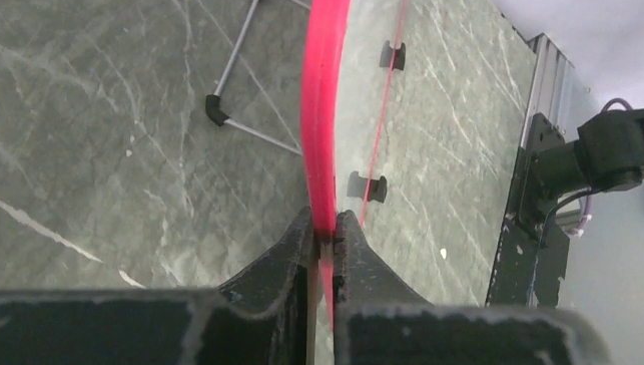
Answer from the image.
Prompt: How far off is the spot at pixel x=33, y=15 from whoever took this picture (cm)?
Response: 29.7 centimeters

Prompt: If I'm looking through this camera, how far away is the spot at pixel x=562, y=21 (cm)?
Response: 68.1 centimeters

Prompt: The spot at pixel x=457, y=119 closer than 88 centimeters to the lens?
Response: yep

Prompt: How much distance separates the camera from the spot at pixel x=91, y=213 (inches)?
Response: 11.2 inches

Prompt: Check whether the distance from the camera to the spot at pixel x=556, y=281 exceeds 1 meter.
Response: nope

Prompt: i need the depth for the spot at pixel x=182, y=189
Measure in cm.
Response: 31.9 centimeters

